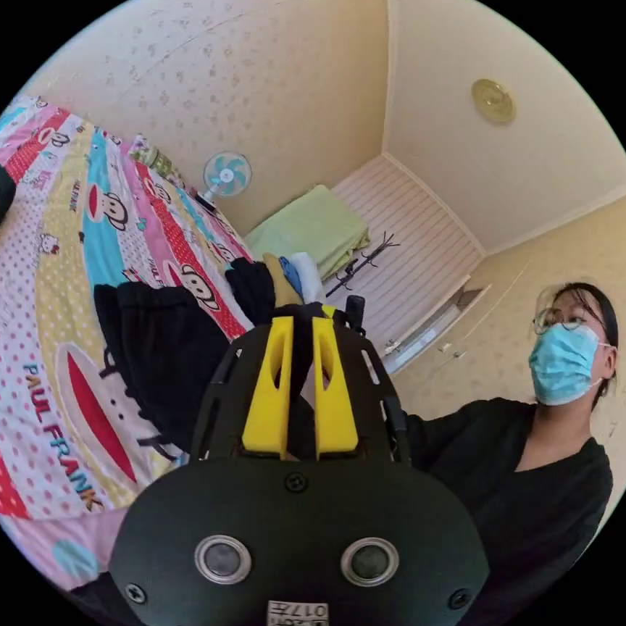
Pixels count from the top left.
Do you think the spot at (403, 321) or the spot at (445, 370) is closer to the camera?
the spot at (445, 370)
Which one is closer to the lens, the spot at (427, 356) or the spot at (384, 314), in this image?
the spot at (427, 356)
Report the depth value at the spot at (293, 221).
around 258 cm
depth of the spot at (346, 195)
around 302 cm
I'm checking: the spot at (435, 240) further than 100 cm from the camera? True or false?
true
